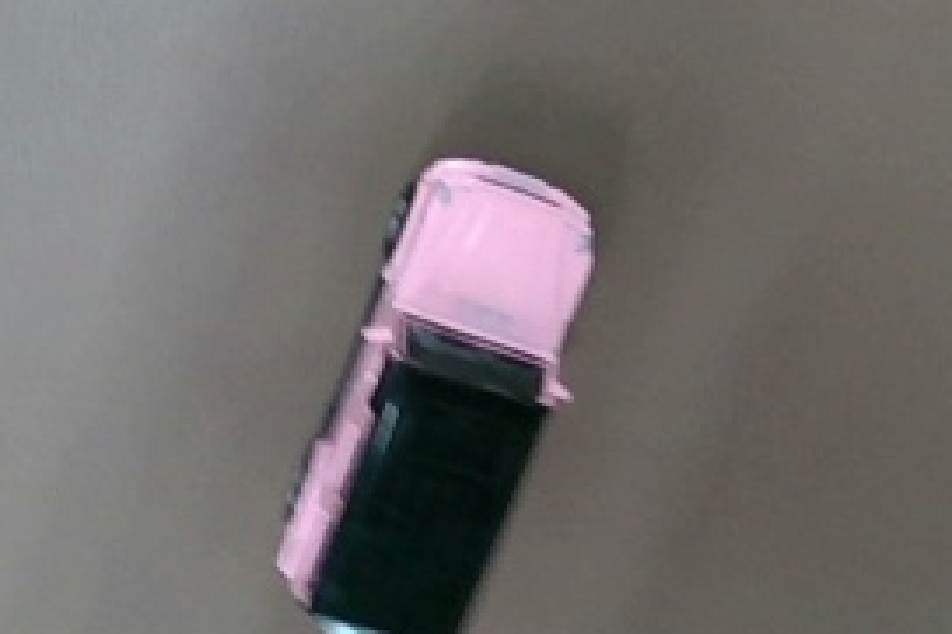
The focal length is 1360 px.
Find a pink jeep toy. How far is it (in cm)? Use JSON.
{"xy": [411, 471], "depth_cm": 33.6}
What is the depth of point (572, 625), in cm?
40.6
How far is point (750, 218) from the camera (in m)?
0.392
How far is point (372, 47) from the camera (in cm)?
36.8
